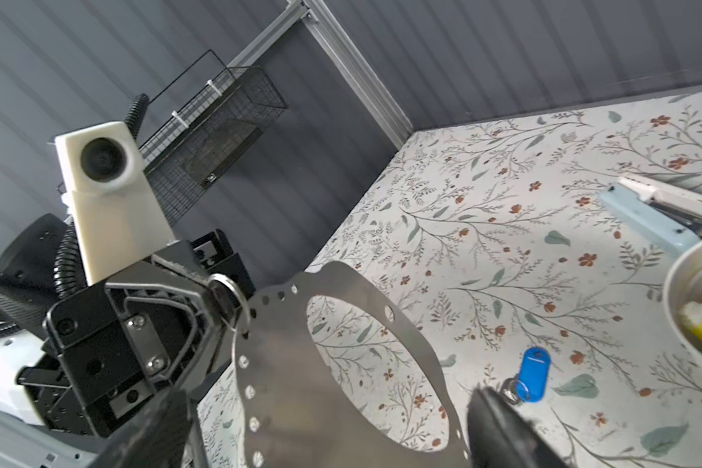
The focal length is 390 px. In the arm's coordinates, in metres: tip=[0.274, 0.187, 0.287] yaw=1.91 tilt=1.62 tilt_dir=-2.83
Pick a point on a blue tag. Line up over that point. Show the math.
Blue tag: pixel (530, 388)
Going straight down, the gripper lands: below the image
Offset right in the image ≈ 0.016 m
Offset up in the image ≈ 0.179 m
Image right, in the arm's axes = (cos(yaw), sin(yaw)) = (cos(1.91), sin(1.91)) = (-0.333, 0.943)
Image up, in the arm's axes = (-sin(yaw), cos(yaw)) = (-0.943, -0.333)
Move = offset right × image right + offset up × image up = 0.016 × (-0.333, 0.943) + 0.179 × (-0.943, -0.333) = (-0.174, -0.045) m
New position = tip + move = (0.274, 0.187) + (-0.174, -0.045) = (0.100, 0.142) m
Distance to move = √((-0.174)² + (-0.045)²) = 0.180 m
Lined up before moving (within 0.02 m)? 0.180 ≥ 0.02, so no
